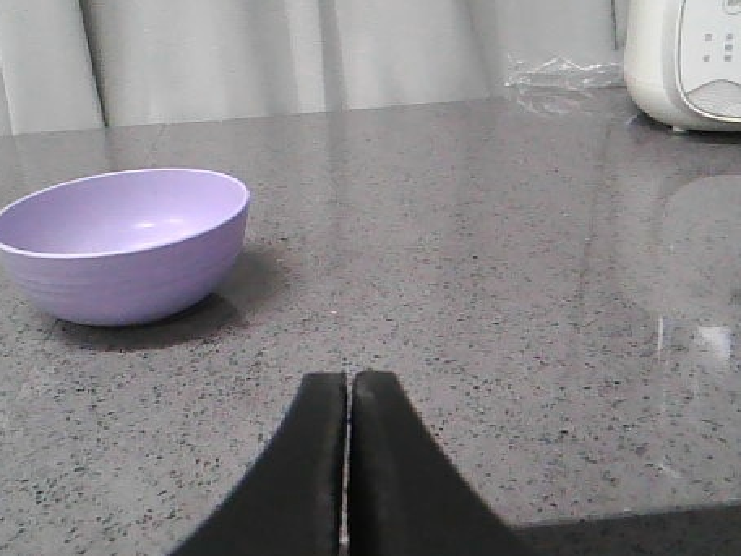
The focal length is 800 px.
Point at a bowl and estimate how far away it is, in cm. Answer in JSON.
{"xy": [130, 224], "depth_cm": 48.3}
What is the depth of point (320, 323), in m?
0.417
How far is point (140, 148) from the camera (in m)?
0.770
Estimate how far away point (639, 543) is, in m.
0.283
